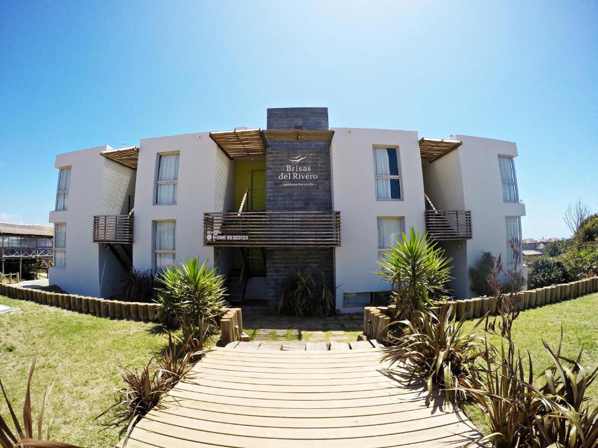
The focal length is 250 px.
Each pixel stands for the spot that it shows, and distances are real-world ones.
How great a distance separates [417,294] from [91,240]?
13.8 metres

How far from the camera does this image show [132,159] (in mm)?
12148

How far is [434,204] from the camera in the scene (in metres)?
12.3

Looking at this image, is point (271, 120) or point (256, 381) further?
point (271, 120)

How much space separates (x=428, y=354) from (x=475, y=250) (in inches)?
329

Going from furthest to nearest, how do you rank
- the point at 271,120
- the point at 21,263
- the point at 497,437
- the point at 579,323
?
the point at 21,263, the point at 271,120, the point at 579,323, the point at 497,437

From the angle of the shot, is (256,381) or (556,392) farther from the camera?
(256,381)

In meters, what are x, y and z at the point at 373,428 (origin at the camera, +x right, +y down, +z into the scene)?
(0.85, 2.34, 2.88)

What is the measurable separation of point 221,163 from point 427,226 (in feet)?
30.1

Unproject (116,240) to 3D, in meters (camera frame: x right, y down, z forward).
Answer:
(-7.93, 0.71, 10.94)

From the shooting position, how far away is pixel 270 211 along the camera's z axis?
10062 millimetres

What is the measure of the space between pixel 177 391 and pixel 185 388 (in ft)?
0.36

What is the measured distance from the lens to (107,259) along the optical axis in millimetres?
11891

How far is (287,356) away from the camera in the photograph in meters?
4.77

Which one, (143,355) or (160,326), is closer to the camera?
(143,355)

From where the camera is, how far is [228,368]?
14.0ft

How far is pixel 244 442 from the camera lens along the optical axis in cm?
269

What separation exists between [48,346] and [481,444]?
795 cm

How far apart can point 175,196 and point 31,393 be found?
798 centimetres

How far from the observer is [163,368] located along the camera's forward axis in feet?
12.9

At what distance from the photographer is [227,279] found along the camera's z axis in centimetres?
1150

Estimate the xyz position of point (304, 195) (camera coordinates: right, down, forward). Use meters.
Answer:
(0.23, -1.18, 10.41)

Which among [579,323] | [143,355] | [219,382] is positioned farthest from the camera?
[579,323]
